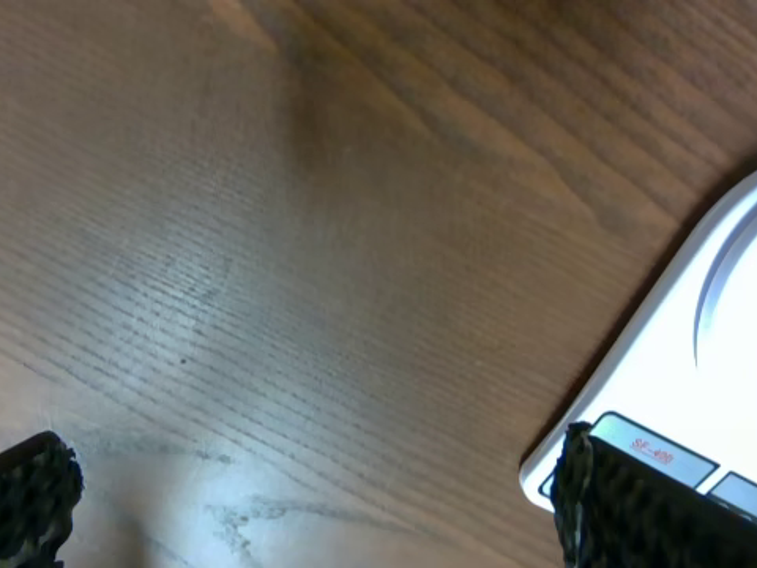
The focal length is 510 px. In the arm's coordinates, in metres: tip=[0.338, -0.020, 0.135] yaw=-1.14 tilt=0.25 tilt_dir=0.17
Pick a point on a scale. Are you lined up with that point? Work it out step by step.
Scale: pixel (677, 403)
Going straight down, the gripper lands at: (295, 291)
Error right in the picture ≈ 0.172 m
Error up in the picture ≈ -0.047 m
Picture right, in the arm's axes = (cos(yaw), sin(yaw)) = (cos(-1.14), sin(-1.14)) = (0.418, -0.909)
Picture up, in the arm's axes = (-sin(yaw), cos(yaw)) = (0.909, 0.418)
Move = error right × picture right + error up × picture up = 0.172 × (0.418, -0.909) + (-0.047) × (0.909, 0.418) = (0.029, -0.176) m
Target = tip + move = (0.338, -0.020) + (0.029, -0.176) = (0.367, -0.196) m
Distance to move = √(0.029² + (-0.176)²) = 0.178 m
Lined up (within 0.02 m)? 0.178 ≥ 0.02, so no
